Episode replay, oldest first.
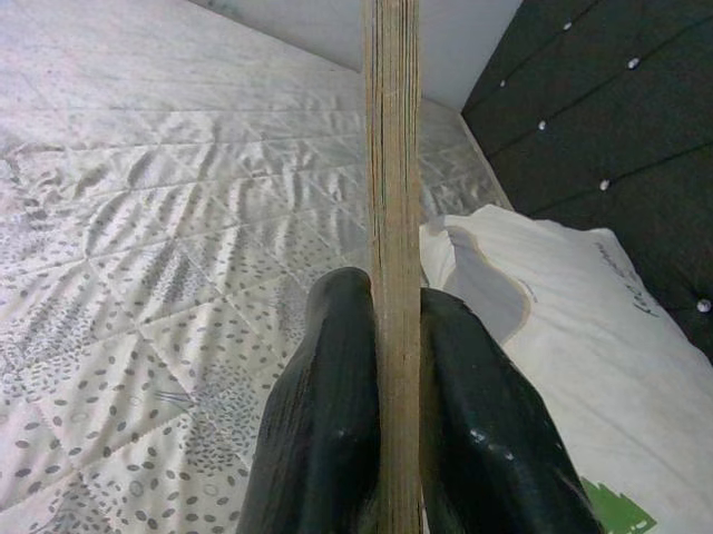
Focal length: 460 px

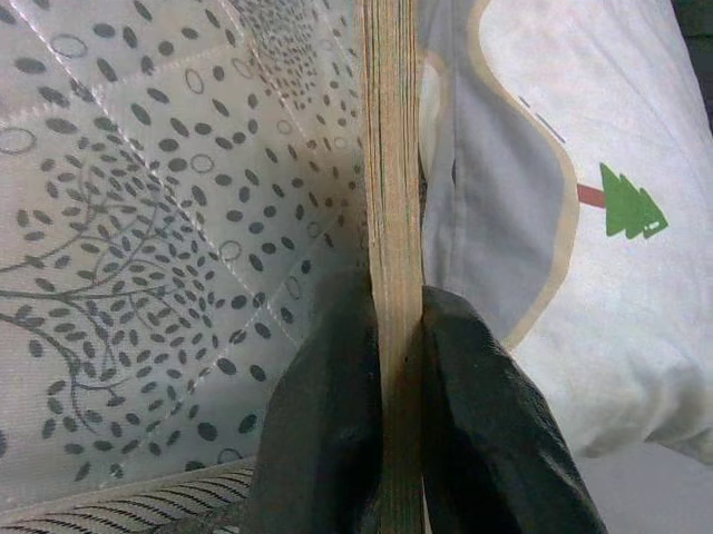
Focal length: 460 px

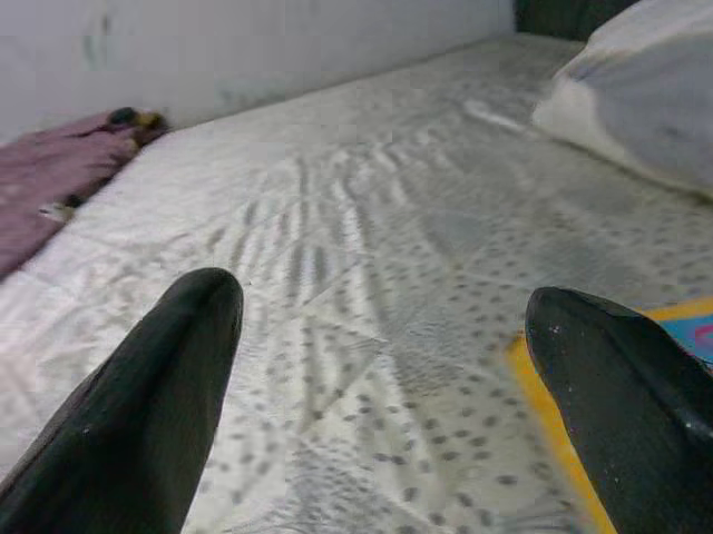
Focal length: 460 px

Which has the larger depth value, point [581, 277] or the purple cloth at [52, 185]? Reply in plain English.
Probably the purple cloth at [52, 185].
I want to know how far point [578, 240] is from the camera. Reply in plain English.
Depth: 40.4 centimeters.
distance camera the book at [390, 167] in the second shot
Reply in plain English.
Around 8.4 centimeters.
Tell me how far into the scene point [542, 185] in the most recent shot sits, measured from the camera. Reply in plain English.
The camera is 50.8 centimeters from point [542, 185] in the most recent shot.
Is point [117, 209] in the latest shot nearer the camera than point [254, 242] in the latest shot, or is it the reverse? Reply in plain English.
Should be point [254, 242] in the latest shot.
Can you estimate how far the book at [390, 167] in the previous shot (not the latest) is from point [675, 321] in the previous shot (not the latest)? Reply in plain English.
~23.8 centimeters
